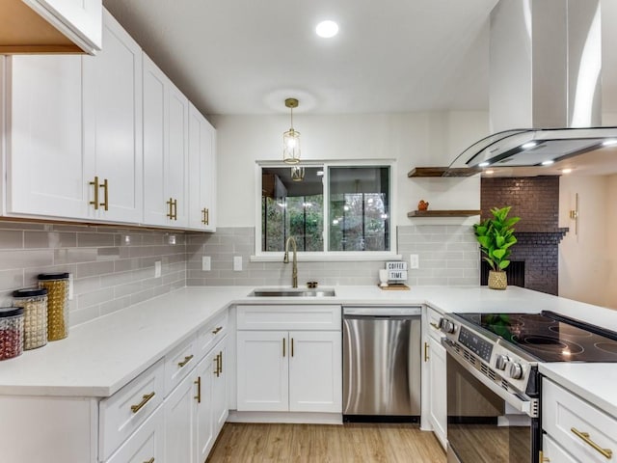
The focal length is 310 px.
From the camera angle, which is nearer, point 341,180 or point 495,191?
point 341,180

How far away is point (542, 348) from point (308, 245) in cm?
201

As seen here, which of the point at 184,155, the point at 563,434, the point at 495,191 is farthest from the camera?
the point at 495,191

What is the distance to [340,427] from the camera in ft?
7.55

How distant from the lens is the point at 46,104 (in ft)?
3.40

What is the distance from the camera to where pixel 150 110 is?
1.70 meters

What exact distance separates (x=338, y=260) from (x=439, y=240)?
0.94 metres

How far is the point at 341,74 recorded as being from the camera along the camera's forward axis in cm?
217

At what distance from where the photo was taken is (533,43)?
4.63 feet

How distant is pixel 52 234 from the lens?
4.75ft

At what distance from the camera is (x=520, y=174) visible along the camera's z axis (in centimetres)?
518

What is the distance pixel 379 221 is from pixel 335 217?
1.37 feet

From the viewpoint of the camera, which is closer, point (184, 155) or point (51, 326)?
point (51, 326)

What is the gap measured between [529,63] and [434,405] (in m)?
2.08

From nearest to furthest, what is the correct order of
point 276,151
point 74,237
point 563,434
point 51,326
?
1. point 563,434
2. point 51,326
3. point 74,237
4. point 276,151

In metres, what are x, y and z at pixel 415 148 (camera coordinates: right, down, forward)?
(1.00, -0.77, 2.89)

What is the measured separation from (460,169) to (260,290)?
6.37 feet

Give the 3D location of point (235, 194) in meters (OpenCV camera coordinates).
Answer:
(-0.69, -0.35, 2.95)

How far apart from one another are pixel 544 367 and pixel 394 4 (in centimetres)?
169

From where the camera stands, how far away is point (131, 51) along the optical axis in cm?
152

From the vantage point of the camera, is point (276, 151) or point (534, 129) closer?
point (534, 129)

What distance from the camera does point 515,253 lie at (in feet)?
18.3

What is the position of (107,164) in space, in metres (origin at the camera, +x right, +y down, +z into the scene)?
(-0.86, -0.29, 1.34)
